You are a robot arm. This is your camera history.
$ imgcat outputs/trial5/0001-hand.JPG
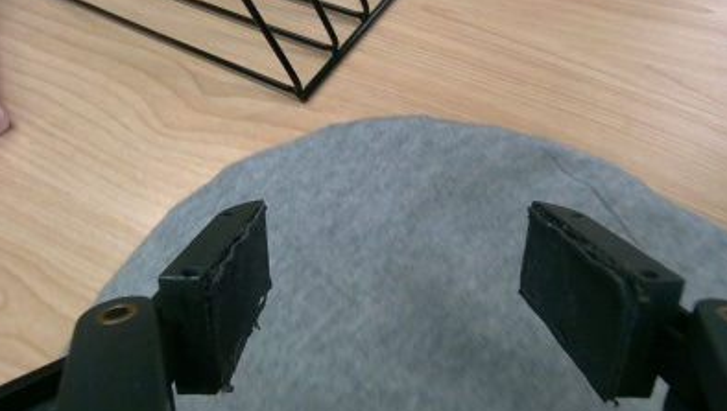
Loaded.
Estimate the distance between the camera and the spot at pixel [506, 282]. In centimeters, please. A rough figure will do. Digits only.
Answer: 14
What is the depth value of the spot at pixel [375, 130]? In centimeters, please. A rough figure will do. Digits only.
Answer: 17
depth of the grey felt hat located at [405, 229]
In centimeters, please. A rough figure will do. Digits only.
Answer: 15
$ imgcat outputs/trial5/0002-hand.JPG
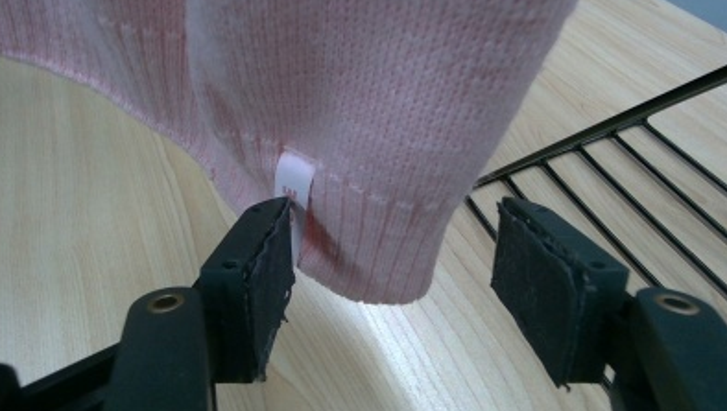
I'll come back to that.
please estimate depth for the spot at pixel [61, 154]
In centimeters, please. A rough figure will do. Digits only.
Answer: 28
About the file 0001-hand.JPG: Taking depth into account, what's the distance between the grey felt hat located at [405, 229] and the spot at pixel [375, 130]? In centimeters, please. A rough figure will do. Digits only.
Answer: 5
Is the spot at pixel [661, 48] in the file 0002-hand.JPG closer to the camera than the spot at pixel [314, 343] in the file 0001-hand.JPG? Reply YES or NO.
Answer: NO
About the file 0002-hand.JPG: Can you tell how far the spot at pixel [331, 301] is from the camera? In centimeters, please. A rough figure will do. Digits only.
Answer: 22
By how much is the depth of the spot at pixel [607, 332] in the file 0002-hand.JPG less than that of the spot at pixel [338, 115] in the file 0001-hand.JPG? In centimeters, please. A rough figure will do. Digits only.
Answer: 11
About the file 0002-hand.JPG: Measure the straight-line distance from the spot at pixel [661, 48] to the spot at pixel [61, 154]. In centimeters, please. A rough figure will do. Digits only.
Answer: 49
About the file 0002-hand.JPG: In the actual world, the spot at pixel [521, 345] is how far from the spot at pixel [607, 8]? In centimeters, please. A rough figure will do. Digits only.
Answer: 36
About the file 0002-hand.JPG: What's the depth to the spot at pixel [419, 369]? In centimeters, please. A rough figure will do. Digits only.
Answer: 20
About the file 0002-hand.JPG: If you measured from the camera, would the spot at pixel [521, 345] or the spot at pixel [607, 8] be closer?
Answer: spot at pixel [521, 345]
